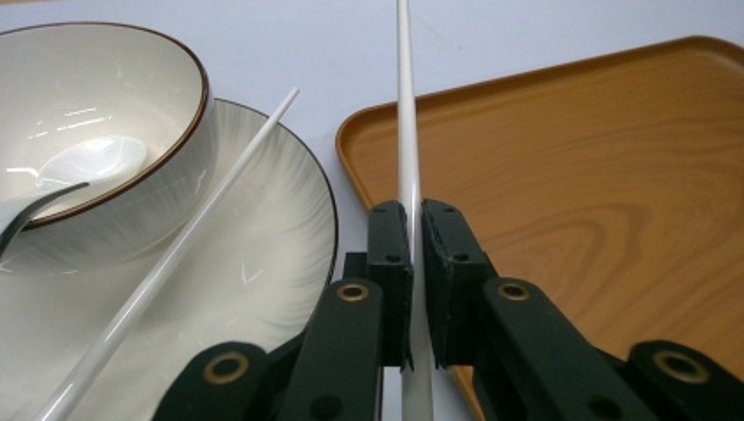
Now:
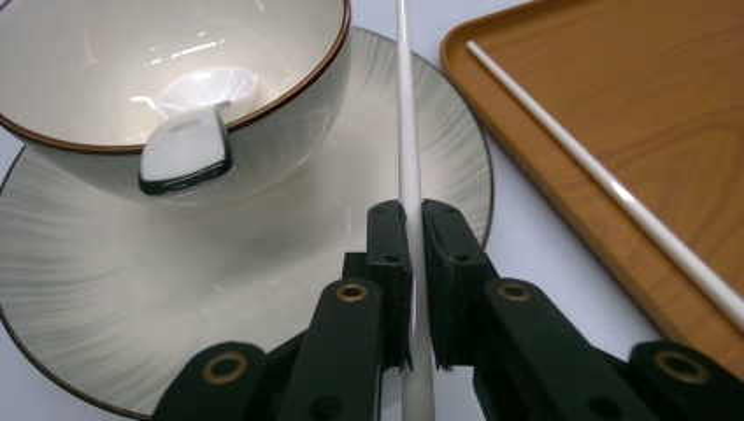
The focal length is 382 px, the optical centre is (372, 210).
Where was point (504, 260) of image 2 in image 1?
hidden
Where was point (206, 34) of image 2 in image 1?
[96, 110]
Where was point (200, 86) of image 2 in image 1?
[86, 158]
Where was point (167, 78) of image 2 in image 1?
[53, 149]
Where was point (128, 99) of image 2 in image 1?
[6, 169]
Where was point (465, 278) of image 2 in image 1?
on the gripper
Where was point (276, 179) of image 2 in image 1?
[118, 260]
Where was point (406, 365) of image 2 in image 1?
on the gripper
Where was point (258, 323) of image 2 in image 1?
[90, 397]
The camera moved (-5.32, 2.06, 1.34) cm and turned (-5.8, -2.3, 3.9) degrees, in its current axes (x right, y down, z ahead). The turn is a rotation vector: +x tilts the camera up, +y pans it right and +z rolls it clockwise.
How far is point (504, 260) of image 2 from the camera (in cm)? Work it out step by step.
Same point in image 1: hidden, so can't triangulate
Depth by eye ≈ 15.6 cm
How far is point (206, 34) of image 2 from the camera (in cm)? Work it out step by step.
Same point in image 1: (96, 110)
Lens distortion: small
Corrected for the turn = (96, 110) rotated by (5.8, 2.3, -3.9) degrees = (104, 90)
Shift in x = 104 − 206 = -102 px
Pixels from centre = 104 − 372 = -268 px
Depth = (focal length × move right − pixels from centre × move ahead) ÷ shift = (382 × (-5.32) − (-268) × 1.34) ÷ (-102) = (-2032.24 − (-359.12)) ÷ (-102) = -1673.12 ÷ (-102) = 16.4 cm
